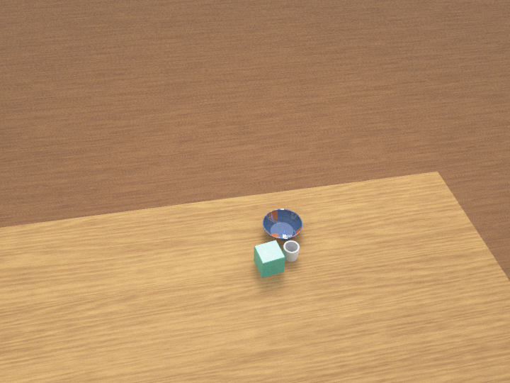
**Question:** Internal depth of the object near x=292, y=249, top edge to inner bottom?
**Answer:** 3.0 cm.

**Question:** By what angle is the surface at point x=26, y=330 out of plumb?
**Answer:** 90 degrees.

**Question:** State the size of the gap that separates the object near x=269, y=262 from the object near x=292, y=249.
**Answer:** 1.3 cm.

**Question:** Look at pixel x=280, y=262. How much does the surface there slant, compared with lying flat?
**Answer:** 89 degrees.

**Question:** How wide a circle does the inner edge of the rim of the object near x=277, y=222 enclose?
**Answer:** 8.8 cm.

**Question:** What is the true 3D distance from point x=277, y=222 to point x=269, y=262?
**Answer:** 16.2 cm.

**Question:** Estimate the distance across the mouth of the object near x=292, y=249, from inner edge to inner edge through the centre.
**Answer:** 2.9 cm.

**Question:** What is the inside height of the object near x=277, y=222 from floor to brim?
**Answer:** 2.5 cm.

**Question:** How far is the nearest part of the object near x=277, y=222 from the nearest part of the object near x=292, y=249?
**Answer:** 1.0 cm.

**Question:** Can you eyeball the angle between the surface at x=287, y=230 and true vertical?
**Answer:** 90 degrees.

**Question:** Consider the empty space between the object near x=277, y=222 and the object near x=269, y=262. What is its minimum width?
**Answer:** 2.4 cm.

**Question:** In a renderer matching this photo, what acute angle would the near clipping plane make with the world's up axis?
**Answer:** 44 degrees.

